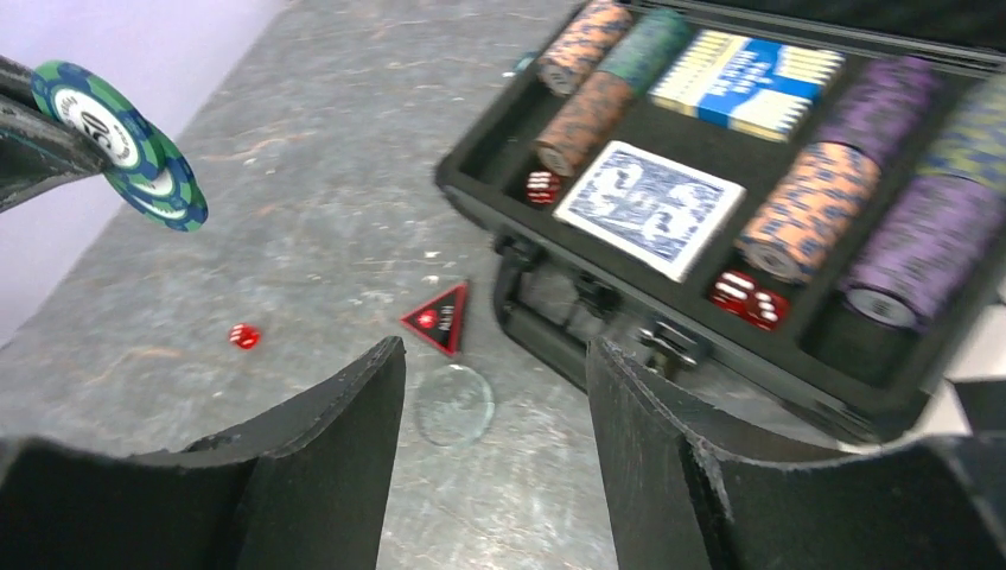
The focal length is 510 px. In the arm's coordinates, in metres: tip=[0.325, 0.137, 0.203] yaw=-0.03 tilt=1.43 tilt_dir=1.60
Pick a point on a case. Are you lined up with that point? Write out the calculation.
Case: at (853, 373)
Going straight down, the gripper lands at: (611, 468)
Offset right in the image: about 0.130 m
Offset up in the image: about 0.030 m
Image right, in the arm's axes = (cos(yaw), sin(yaw)) = (cos(-0.03), sin(-0.03)) = (1.000, -0.030)
Image up, in the arm's axes = (-sin(yaw), cos(yaw)) = (0.030, 1.000)
Move = offset right * image right + offset up * image up = 0.130 * (1.000, -0.030) + 0.030 * (0.030, 1.000) = (0.131, 0.026) m
Target = tip + move = (0.325, 0.137) + (0.131, 0.026) = (0.456, 0.163) m
Length of the move = sqrt(0.131^2 + 0.026^2) = 0.134 m
Lined up (within 0.02 m)? 0.134 >= 0.02, so no
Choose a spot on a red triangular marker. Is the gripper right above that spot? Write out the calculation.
Red triangular marker: at (434, 320)
Going straight down, the gripper lands at: (611, 468)
Offset right in the image: about -0.120 m
Offset up in the image: about 0.115 m
Image right, in the arm's axes = (cos(yaw), sin(yaw)) = (cos(-0.03), sin(-0.03)) = (1.000, -0.030)
Image up, in the arm's axes = (-sin(yaw), cos(yaw)) = (0.030, 1.000)
Move = offset right * image right + offset up * image up = -0.120 * (1.000, -0.030) + 0.115 * (0.030, 1.000) = (-0.117, 0.119) m
Target = tip + move = (0.325, 0.137) + (-0.117, 0.119) = (0.208, 0.256) m
Length of the move = sqrt((-0.117)^2 + 0.119^2) = 0.167 m
Lined up (within 0.02 m)? 0.167 >= 0.02, so no
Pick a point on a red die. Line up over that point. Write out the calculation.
Red die: at (542, 181)
Going straight down, the gripper lands at: (611, 468)
Offset right in the image: about -0.019 m
Offset up in the image: about 0.185 m
Image right, in the arm's axes = (cos(yaw), sin(yaw)) = (cos(-0.03), sin(-0.03)) = (1.000, -0.030)
Image up, in the arm's axes = (-sin(yaw), cos(yaw)) = (0.030, 1.000)
Move = offset right * image right + offset up * image up = -0.019 * (1.000, -0.030) + 0.185 * (0.030, 1.000) = (-0.013, 0.186) m
Target = tip + move = (0.325, 0.137) + (-0.013, 0.186) = (0.312, 0.323) m
Length of the move = sqrt((-0.013)^2 + 0.186^2) = 0.186 m
Lined up before moving (within 0.02 m)? 0.186 >= 0.02, so no
